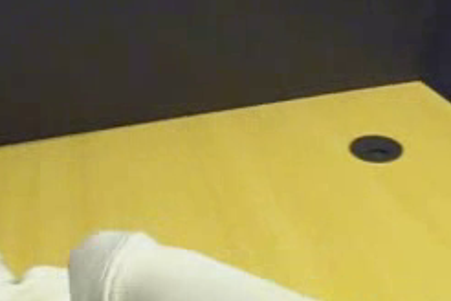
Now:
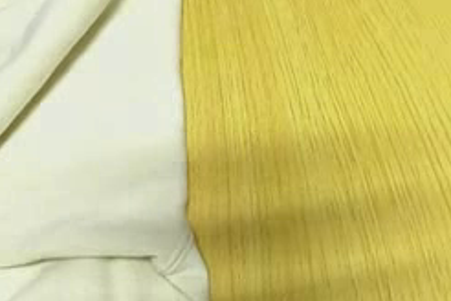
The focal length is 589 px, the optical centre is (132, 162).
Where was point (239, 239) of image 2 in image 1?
out of view
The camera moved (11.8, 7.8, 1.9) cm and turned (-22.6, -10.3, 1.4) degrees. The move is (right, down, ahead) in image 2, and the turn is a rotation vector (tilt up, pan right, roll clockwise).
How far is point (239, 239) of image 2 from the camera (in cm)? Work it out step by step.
Match in image 1: out of view, so can't triangulate
Estimated depth ≈ 24.5 cm
